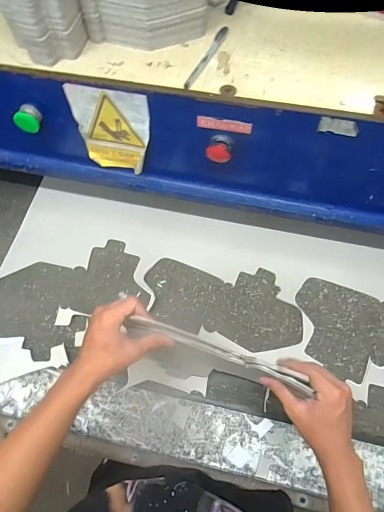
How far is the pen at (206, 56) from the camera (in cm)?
50.6
